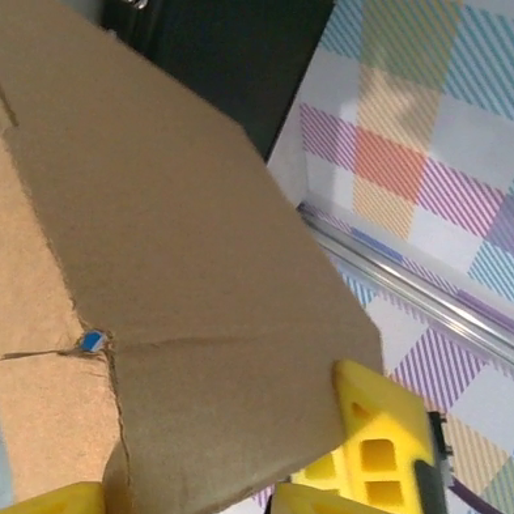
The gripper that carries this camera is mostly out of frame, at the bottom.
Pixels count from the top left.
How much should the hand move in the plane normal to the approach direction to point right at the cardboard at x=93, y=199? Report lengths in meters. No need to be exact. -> left 0.02 and up 0.04
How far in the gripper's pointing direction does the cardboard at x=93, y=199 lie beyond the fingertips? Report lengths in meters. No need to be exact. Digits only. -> 0.05
